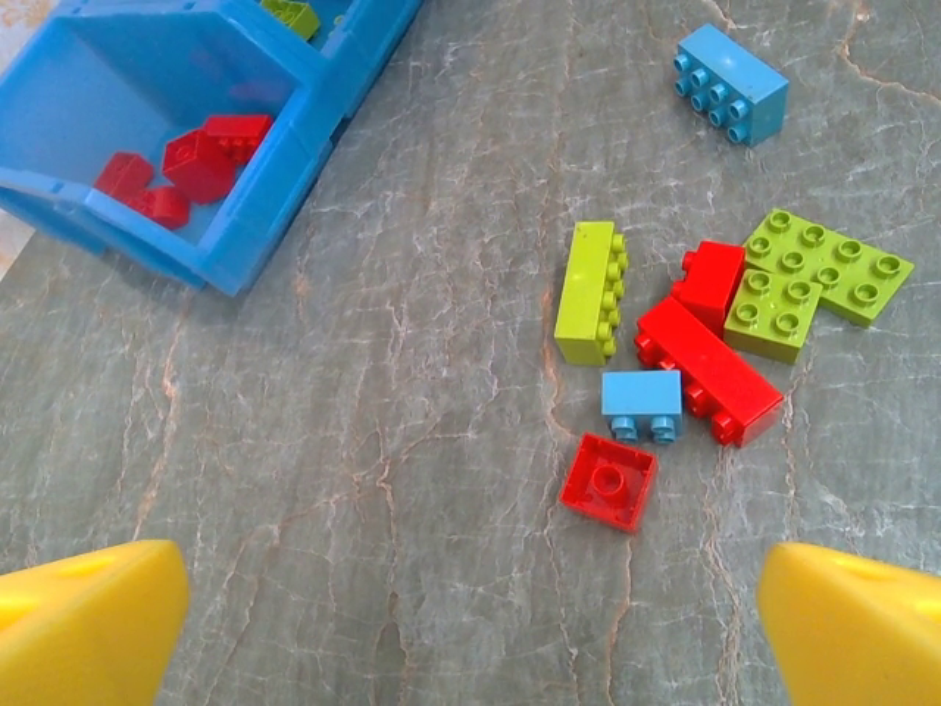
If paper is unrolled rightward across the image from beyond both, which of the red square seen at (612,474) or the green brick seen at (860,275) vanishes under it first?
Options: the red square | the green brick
the red square
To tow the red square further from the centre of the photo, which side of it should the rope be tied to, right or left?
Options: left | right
right
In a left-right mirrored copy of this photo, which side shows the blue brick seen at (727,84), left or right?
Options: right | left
left
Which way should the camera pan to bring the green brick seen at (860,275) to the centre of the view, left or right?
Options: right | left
right
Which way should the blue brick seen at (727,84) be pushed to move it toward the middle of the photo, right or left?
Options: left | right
left
